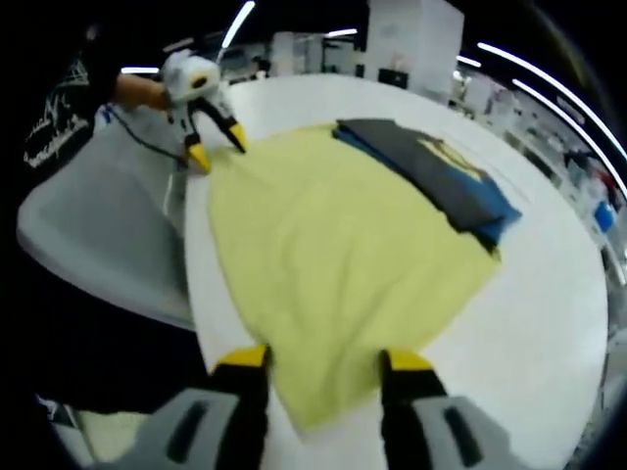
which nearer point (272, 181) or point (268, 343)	point (268, 343)
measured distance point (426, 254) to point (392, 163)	152 millimetres
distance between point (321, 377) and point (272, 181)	201 millimetres
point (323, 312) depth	132 millimetres
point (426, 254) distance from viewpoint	164 millimetres
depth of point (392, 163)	252 millimetres
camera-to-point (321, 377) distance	106 millimetres
